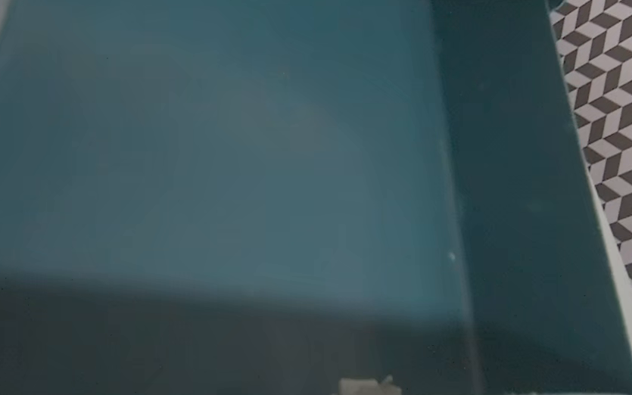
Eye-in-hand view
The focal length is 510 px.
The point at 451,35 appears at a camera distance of 227 millimetres.
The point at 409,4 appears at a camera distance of 224 millimetres.
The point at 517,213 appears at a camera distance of 203 millimetres.
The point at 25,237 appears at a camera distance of 111 millimetres.
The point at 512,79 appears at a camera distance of 209 millimetres.
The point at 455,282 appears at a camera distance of 208 millimetres.
